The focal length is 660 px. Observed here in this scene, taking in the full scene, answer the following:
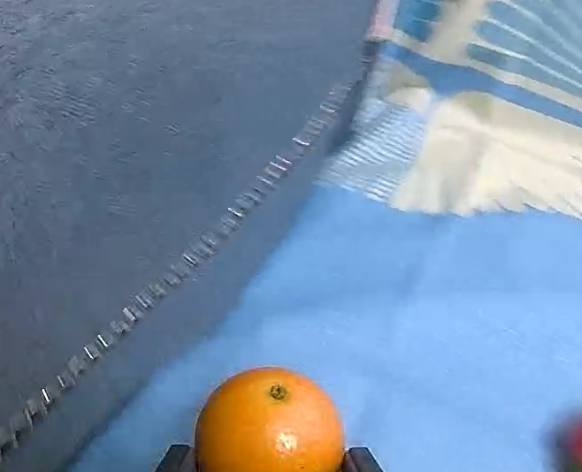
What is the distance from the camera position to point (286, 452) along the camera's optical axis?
0.453 feet

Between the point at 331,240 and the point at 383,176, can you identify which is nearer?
the point at 331,240

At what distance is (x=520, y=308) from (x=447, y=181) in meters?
0.086

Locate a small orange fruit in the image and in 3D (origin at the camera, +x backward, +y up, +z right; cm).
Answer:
[271, 456], at (-13.7, -4.8, -0.4)

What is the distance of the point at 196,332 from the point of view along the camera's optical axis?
21.8cm

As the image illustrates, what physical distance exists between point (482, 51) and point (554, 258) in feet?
0.603

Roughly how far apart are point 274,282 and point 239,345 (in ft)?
0.108

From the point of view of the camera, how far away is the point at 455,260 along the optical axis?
0.852 feet

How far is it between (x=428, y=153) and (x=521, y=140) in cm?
7.0

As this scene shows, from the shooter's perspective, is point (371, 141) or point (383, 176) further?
point (371, 141)

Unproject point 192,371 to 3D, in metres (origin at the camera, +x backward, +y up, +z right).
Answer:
(-0.212, -0.044, -0.032)

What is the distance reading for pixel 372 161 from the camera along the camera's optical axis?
0.321 m

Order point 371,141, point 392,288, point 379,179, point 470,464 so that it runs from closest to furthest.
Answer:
1. point 470,464
2. point 392,288
3. point 379,179
4. point 371,141

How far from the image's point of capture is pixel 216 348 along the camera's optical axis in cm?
21.9

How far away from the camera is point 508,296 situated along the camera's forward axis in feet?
0.811

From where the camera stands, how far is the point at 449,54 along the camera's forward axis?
40.8 cm

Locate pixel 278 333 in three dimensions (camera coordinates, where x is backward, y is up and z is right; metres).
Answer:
(-0.225, -0.033, -0.004)

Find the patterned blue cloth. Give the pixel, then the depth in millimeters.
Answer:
(470, 288), 247 millimeters

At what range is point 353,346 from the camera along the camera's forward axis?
222 millimetres
